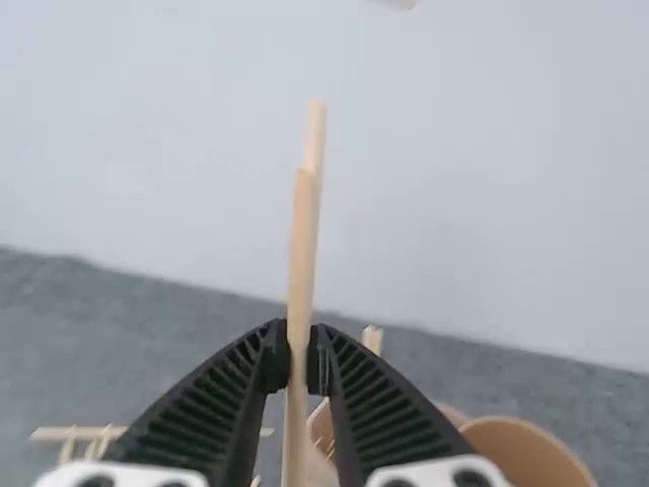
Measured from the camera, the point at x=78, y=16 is 414 millimeters away.
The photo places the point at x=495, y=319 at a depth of 545 millimeters.
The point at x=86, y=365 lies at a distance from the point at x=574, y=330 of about 527 millimeters.
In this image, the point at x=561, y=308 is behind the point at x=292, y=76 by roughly 106 millimeters.
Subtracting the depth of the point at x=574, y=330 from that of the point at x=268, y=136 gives -86 millimeters.
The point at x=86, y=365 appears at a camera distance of 434 millimeters.
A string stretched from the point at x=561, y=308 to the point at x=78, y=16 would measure 576 millimeters.
